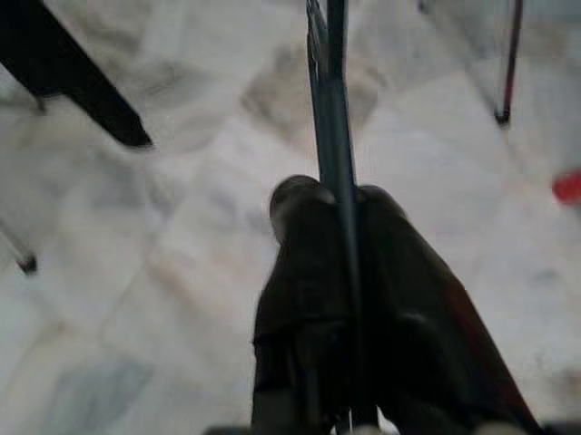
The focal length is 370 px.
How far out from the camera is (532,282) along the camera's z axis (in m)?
0.690

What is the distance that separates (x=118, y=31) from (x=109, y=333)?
0.868 metres

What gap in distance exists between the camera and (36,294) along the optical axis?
0.763 m

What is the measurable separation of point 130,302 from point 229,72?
615mm

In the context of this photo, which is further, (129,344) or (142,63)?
(142,63)

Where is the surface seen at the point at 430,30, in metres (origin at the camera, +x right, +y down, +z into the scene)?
(0.375, -0.486, 0.967)

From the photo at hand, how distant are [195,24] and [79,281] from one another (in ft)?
2.506

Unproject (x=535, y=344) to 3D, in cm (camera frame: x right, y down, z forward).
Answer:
(43.8, 23.8, 64.6)

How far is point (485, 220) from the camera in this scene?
0.749 m

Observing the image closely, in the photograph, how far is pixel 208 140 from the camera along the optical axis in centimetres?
87.2

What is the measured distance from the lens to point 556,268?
0.698 m

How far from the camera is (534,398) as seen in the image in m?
0.612

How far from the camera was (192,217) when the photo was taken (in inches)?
31.15

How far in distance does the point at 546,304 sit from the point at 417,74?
59.1 cm

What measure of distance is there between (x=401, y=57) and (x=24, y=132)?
993 mm

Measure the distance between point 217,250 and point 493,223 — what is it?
1.871ft

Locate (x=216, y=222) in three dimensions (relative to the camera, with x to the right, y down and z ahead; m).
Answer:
(-0.158, 0.022, 0.780)

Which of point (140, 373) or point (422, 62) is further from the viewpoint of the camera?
point (422, 62)

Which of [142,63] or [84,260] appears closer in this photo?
[84,260]

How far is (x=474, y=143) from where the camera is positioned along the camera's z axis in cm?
82.7

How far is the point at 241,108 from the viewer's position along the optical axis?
901 mm
